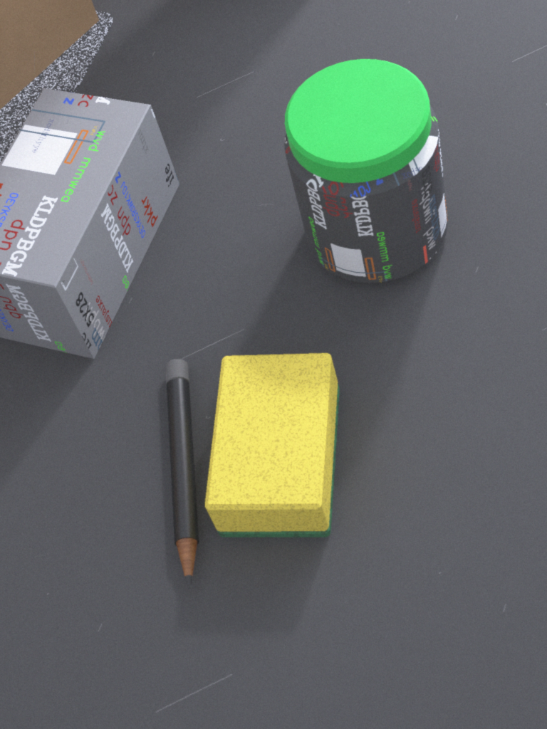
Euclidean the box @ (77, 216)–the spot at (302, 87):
13.5cm
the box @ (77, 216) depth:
68.7cm
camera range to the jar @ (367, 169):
63.6cm
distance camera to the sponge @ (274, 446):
63.3cm
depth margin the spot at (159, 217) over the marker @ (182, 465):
10.0cm
